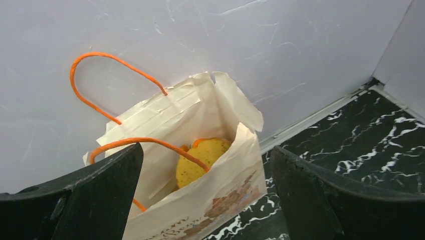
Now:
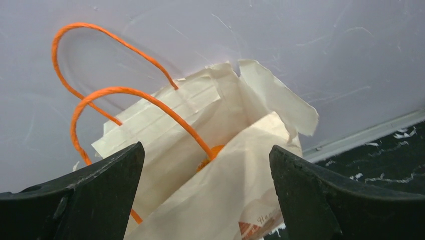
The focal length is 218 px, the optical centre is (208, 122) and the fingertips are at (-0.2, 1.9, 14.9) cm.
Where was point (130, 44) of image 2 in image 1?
[130, 64]
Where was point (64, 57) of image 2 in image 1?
[77, 78]
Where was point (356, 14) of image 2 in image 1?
[283, 34]
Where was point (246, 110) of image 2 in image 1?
[221, 110]
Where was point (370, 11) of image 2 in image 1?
[292, 31]
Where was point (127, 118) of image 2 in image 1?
[126, 119]
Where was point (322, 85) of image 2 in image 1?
[268, 86]
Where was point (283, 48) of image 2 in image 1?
[237, 61]
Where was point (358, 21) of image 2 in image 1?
[286, 38]
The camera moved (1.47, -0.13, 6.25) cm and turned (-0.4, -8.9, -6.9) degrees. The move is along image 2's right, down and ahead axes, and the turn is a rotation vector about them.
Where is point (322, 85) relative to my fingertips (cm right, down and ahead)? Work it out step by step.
Same point in image 1: (268, 86)
Lens distortion: small
Corrected for the turn = (268, 86) rotated by (0.4, 8.9, 6.9) degrees = (311, 92)
Disparity in x = 311 - 322 = -11 px
Pixels from centre = 311 - 208 = 103 px
Depth = (focal length * move right - pixels from centre * move ahead) / disparity = (218 * 1.47 - 103 * 6.25) / (-11) = (320.46 - 643.75) / (-11) = -323.29 / (-11) = 29.4 cm
Right of the camera = (x - centre x) * depth / focal length = (322 - 208) * 29.4 / 218 = 15.4 cm
Down from the camera = (y - centre y) * depth / focal length = (85 - 122) * 29.4 / 218 = -5.0 cm
Offset = (right, down, depth) - fingertips = (15.4, -5.0, 29.4) - (-0.2, 1.9, 14.9) = (15.6, -6.9, 14.5) cm
Between the fingers? no
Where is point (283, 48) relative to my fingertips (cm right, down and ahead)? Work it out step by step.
Same point in image 1: (237, 61)
Lens distortion: small
Corrected for the turn = (237, 61) rotated by (0.4, 8.9, 6.9) degrees = (280, 63)
Disparity in y = 63 - 48 = 15 px
Pixels from centre = 63 - 122 = -59 px
Depth = (focal length * move down - pixels from centre * move ahead) / disparity = (218 * (-0.13) - (-59) * 6.25) / 15 = (-28.34 - (-368.75)) / 15 = 340.41 / 15 = 22.7 cm
Right of the camera = (x - centre x) * depth / focal length = (283 - 208) * 22.7 / 218 = 7.8 cm
Down from the camera = (y - centre y) * depth / focal length = (48 - 122) * 22.7 / 218 = -7.7 cm
Offset = (right, down, depth) - fingertips = (7.8, -7.7, 22.7) - (-0.2, 1.9, 14.9) = (8.0, -9.6, 7.8) cm
Between the fingers? no
